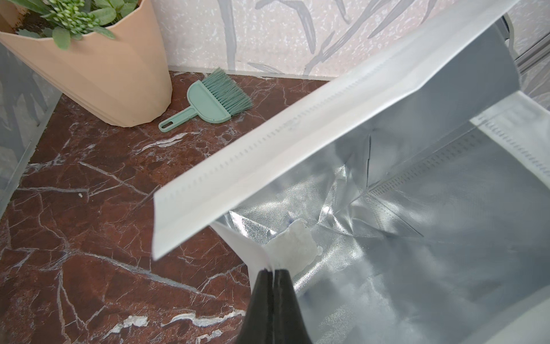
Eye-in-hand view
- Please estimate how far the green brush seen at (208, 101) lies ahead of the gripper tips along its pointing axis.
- About 38.7 centimetres along the axis.
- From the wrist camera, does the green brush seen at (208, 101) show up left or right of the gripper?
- Pretty sure it's left.
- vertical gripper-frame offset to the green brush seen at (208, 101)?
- Should be 2.3 centimetres up.
